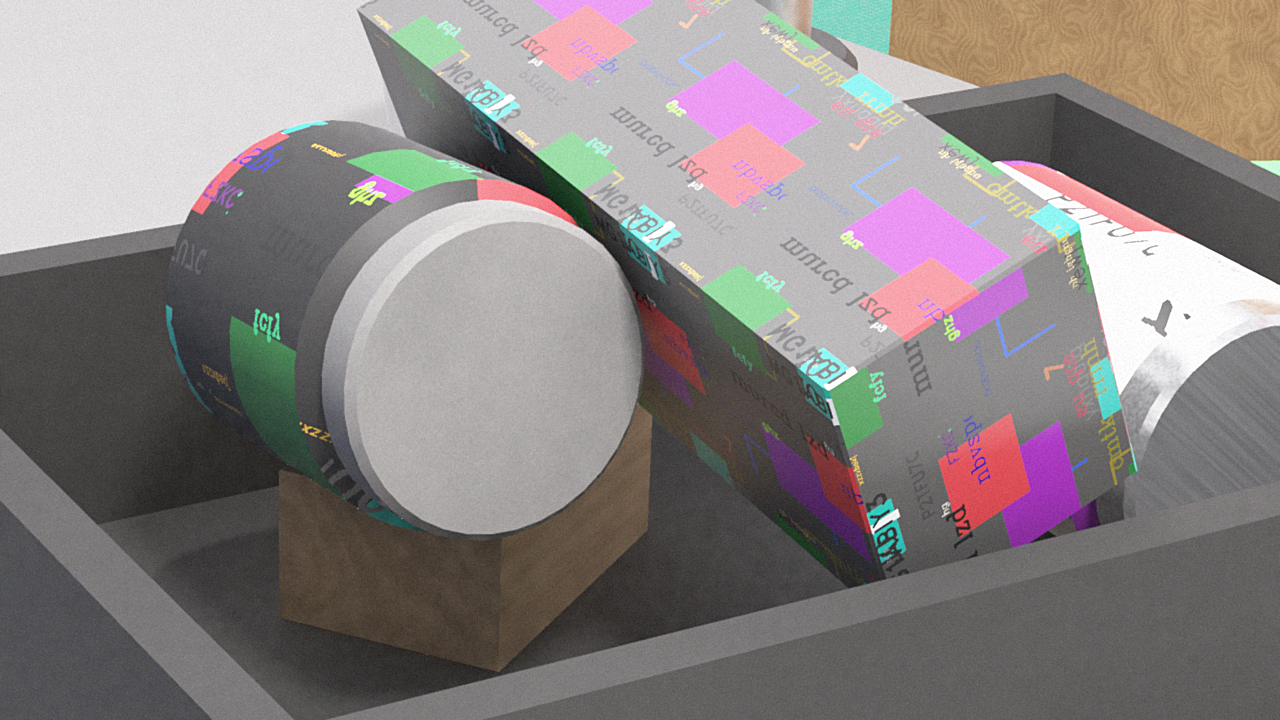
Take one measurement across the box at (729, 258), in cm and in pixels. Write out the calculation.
Physical size: about 8.1 cm
Edges: (645, 355), (880, 87)
Size in the image = sqrt((880 - 645)^2 + (355 - 87)^2) = 356 px
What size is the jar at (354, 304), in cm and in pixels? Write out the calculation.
Physical size: about 11.7 cm
Edges: (185, 220), (623, 439)
Size in the image = sqrt((623 - 185)^2 + (439 - 220)^2) = 490 px
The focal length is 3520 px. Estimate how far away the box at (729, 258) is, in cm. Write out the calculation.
Distance = focal length * physical size / size in the image = 3520 * 8.1 / 356 = 80.1 cm
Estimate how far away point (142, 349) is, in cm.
88.2
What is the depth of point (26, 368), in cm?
86.6
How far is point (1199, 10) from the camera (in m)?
1.585
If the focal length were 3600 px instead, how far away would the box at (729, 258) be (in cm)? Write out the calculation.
Distance = focal length * physical size / size in the image = 3600 * 8.1 / 356 = 81.9 cm
